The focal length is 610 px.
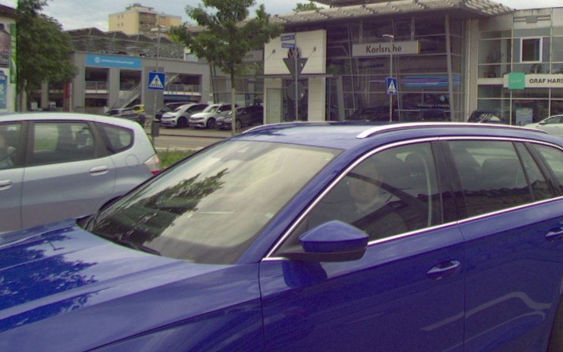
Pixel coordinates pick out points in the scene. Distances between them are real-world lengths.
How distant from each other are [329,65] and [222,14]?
2669 cm

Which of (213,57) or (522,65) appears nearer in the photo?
(213,57)

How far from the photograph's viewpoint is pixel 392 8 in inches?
1324

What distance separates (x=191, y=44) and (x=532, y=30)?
25.1 m

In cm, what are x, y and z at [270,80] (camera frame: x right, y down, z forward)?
(-69, -639, 4185)

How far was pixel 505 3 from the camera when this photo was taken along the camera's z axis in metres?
32.3

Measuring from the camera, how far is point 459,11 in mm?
33253

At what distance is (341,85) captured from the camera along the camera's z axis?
132ft

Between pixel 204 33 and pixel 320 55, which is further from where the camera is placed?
pixel 320 55

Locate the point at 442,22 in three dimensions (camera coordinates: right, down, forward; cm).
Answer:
(1054, -959, 3808)

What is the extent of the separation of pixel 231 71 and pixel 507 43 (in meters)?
26.1

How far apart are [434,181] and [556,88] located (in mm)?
33228

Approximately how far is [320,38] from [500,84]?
11.6 metres

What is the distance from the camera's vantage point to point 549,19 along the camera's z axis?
32243 millimetres

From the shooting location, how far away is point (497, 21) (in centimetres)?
3411

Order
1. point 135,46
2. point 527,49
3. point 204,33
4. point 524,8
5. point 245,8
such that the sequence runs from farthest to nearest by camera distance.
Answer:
point 135,46, point 527,49, point 524,8, point 204,33, point 245,8

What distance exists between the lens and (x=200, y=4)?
56.6 feet

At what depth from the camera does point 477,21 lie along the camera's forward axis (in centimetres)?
3496

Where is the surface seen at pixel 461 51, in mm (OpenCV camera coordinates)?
(11095, -7325, 35841)

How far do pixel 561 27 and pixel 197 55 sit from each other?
25.0 meters

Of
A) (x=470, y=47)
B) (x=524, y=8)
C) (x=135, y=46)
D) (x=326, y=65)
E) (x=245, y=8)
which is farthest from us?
(x=135, y=46)

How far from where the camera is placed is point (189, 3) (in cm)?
1719

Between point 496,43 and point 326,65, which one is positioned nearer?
point 496,43
